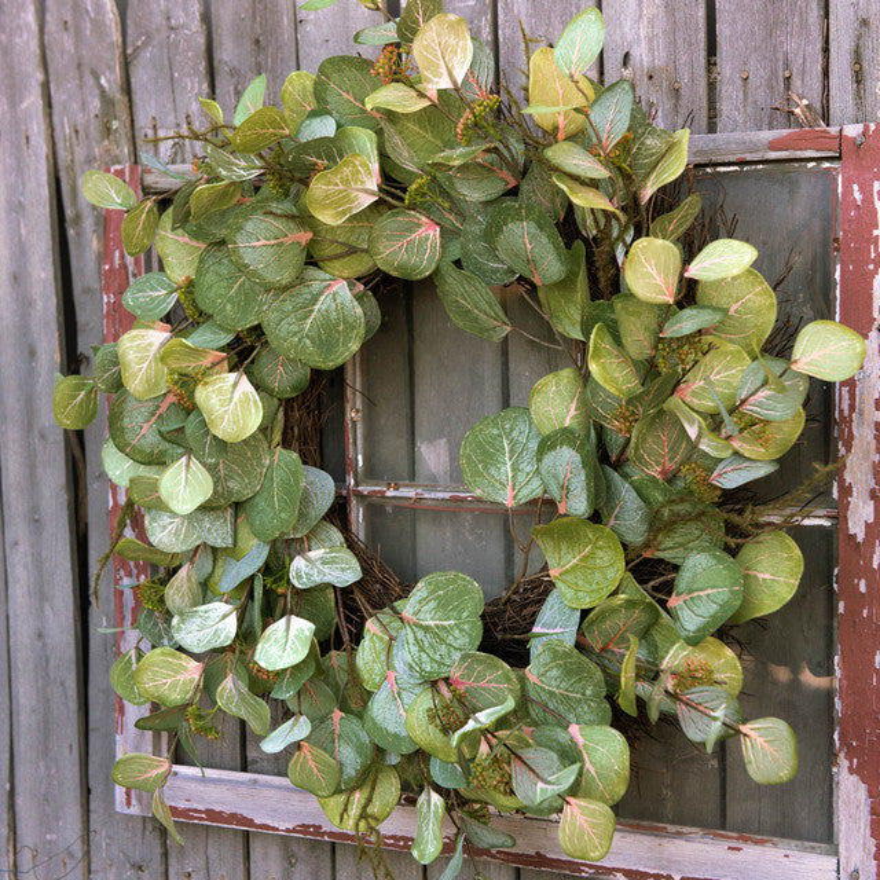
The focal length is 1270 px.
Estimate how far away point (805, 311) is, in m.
0.932
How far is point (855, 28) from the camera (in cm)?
93.7
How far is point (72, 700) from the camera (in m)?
1.194
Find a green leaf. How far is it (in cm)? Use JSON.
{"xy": [440, 623], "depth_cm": 92.1}
